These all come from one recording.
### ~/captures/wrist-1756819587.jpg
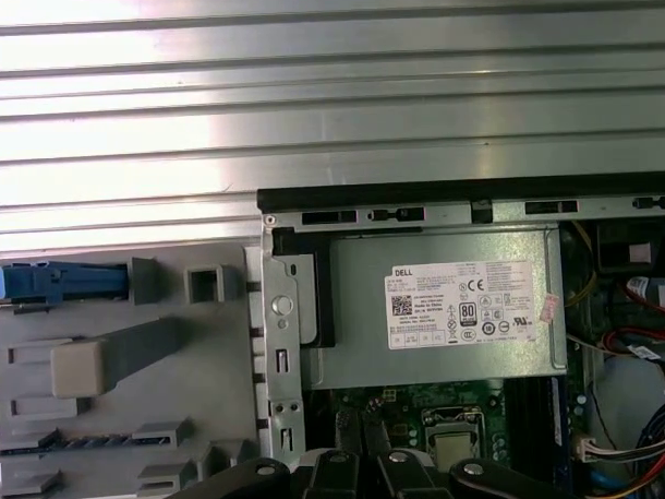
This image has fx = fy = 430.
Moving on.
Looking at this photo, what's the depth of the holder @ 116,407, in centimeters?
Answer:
36.2 cm.
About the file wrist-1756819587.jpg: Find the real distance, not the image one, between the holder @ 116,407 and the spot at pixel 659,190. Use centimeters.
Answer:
41.2 cm.
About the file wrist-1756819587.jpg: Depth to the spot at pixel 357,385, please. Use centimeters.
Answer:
21.8 cm.
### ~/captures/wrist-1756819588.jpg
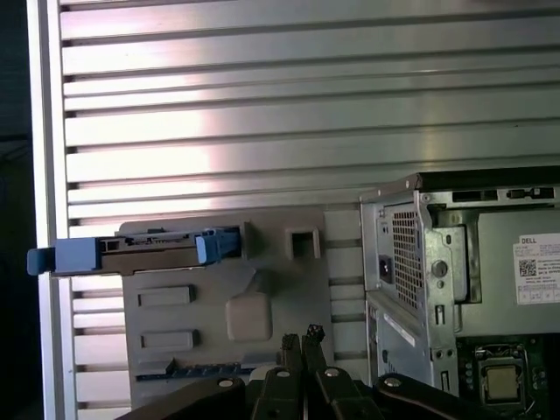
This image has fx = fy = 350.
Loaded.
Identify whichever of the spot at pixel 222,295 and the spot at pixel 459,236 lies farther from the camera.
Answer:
The spot at pixel 222,295.
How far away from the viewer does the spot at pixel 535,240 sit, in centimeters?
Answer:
21.1 cm.
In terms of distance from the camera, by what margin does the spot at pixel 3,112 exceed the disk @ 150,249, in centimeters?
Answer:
101.2 cm.
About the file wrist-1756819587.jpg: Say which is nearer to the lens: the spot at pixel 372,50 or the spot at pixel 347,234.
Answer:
The spot at pixel 347,234.
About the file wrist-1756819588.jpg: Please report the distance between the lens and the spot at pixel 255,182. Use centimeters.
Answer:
37.4 cm.
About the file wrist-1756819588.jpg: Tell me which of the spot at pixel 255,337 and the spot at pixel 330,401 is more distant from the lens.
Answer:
The spot at pixel 255,337.
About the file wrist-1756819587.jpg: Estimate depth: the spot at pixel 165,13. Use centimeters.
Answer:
38.7 cm.
